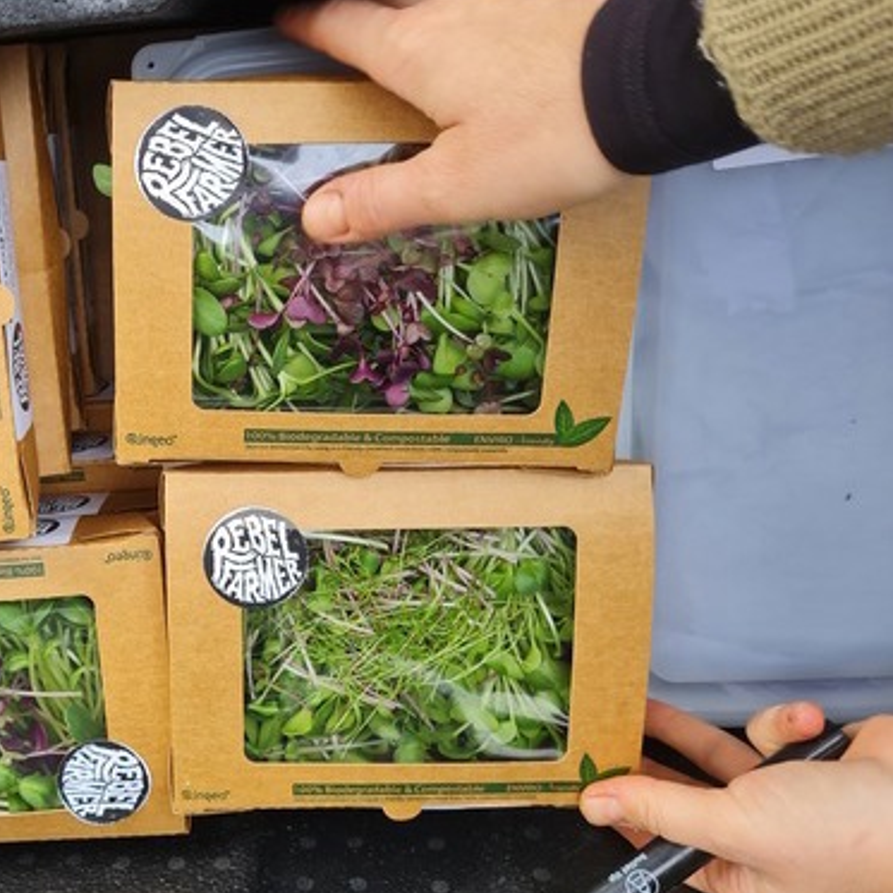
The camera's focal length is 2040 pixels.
distance camera to the cardboard punnet at (331, 298) (cm) ... 70.4
the surface at (187, 688) depth (from camera) (cm) ... 73.5
estimated 3D distance, the cardboard punnet at (331, 298) to the surface at (32, 231) (cm) ... 11.1
the surface at (264, 623) ↔ the surface at (187, 688) distance (cm) ... 3.6
the surface at (264, 623) distance to camera (cm) ... 74.0
the surface at (525, 673) depth from viewpoint (cm) ... 74.1
camera range to the surface at (32, 231) (cm) ... 72.8
